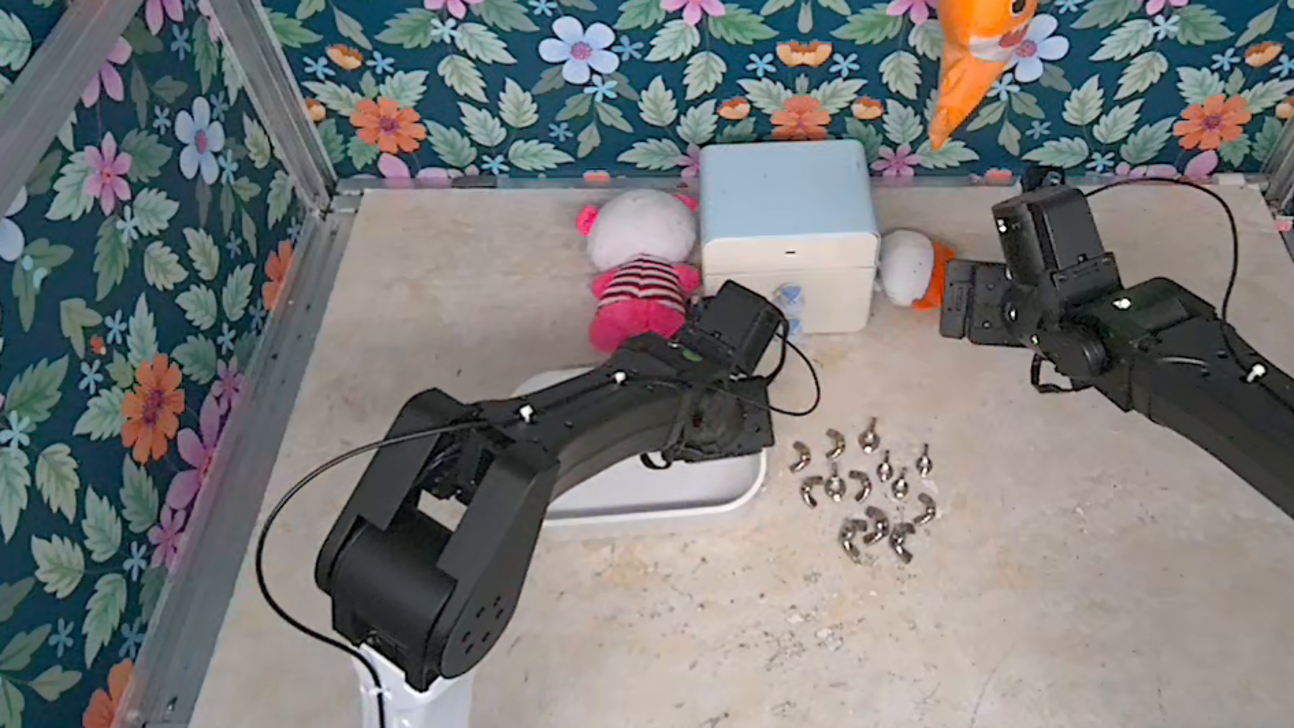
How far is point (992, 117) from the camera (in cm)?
119.5
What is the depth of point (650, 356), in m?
0.707
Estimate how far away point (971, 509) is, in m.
0.957
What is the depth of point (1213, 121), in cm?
120.3
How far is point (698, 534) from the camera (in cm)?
93.8
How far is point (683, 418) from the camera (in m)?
0.691
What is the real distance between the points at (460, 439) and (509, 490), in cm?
5.6
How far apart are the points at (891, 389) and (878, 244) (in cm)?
17.0
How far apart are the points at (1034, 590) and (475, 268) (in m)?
0.688
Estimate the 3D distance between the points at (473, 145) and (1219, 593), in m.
0.941
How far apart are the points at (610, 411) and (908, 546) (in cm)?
40.7
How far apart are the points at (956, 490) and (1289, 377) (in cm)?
44.4
